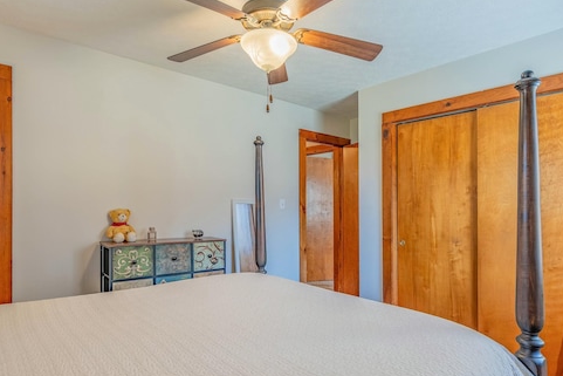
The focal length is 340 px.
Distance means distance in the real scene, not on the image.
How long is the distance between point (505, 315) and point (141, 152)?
3091mm

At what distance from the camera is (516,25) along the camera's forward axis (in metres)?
2.38

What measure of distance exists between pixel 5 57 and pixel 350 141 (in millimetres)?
3638

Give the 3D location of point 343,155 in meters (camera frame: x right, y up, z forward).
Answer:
(0.81, 0.42, 4.60)

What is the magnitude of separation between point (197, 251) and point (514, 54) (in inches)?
110

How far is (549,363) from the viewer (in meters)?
2.32

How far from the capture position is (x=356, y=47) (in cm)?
188

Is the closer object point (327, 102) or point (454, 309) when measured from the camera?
point (454, 309)

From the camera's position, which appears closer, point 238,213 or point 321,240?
point 238,213

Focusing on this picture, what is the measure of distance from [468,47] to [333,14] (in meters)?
1.21

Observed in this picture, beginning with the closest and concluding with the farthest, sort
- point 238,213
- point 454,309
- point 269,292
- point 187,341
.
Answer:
point 187,341
point 269,292
point 454,309
point 238,213

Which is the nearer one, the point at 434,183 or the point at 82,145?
the point at 82,145

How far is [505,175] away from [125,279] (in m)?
2.87

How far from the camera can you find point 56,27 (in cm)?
230

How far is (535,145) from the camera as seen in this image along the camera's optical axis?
1291 mm

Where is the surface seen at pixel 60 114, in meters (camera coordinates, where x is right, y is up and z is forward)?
(-1.59, 0.53, 2.46)

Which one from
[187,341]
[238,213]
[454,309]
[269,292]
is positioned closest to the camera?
[187,341]

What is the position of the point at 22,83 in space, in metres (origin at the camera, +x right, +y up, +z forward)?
(-1.76, 0.70, 2.32)

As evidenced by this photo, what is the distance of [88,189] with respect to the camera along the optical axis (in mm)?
2538

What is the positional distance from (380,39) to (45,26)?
7.42ft

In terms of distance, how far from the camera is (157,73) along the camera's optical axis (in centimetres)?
295

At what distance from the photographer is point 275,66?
181cm

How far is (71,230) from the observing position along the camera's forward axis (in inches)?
96.3
